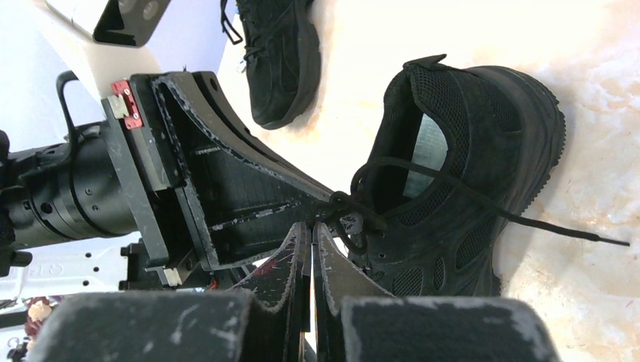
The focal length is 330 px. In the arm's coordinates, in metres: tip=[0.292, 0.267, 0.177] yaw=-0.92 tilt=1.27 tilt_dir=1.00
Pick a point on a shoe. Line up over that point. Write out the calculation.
Shoe: pixel (283, 59)
Spot straight below the gripper: (393, 236)
Offset right in the image: about -0.171 m
Offset up in the image: about 0.223 m
Image right, in the arm's axes = (cos(yaw), sin(yaw)) = (cos(-0.92), sin(-0.92)) = (0.606, -0.796)
Image up, in the arm's axes = (-sin(yaw), cos(yaw)) = (0.796, 0.606)
Move = offset right * image right + offset up * image up = -0.171 * (0.606, -0.796) + 0.223 * (0.796, 0.606) = (0.074, 0.271) m
Target = tip + move = (0.292, 0.267) + (0.074, 0.271) = (0.366, 0.538) m
Length of the move = sqrt(0.074^2 + 0.271^2) = 0.281 m
Lined up before the move (within 0.02 m)? 0.281 >= 0.02, so no
